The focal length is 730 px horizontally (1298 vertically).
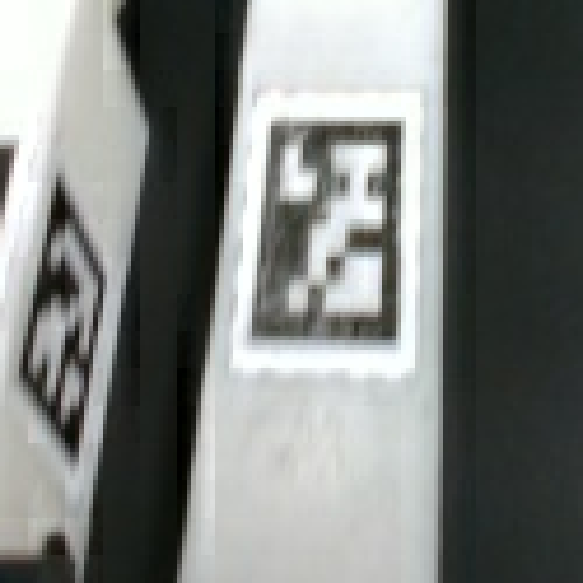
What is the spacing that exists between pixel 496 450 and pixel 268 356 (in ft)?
0.14

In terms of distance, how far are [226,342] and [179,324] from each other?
0.133 feet

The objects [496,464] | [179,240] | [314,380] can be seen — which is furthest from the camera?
[179,240]

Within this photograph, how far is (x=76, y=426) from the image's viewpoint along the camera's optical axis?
0.12m

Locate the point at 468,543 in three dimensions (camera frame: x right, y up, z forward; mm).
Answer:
(27, -22, 114)

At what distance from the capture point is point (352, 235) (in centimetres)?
9.6

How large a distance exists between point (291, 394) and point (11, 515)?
41 mm

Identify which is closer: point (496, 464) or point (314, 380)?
point (314, 380)

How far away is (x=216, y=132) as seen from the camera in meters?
0.14

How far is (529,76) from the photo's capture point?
0.441ft

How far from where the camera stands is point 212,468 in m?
0.09

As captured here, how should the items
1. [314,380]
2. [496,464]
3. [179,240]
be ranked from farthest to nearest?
[179,240] → [496,464] → [314,380]

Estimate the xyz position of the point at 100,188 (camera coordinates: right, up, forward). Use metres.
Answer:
(-0.032, 0.010, 0.125)

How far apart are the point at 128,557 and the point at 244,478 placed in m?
0.04

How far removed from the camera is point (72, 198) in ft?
0.39

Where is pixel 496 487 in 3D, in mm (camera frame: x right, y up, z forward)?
(32, -17, 116)

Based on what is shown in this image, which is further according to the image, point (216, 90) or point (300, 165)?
point (216, 90)

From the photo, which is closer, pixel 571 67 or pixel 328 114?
pixel 328 114

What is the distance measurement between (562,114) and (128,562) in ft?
0.29

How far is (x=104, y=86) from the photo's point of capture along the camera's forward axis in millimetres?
126

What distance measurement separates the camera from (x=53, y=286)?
0.371ft

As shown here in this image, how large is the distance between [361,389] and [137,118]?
66 millimetres

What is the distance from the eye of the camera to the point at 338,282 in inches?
3.70
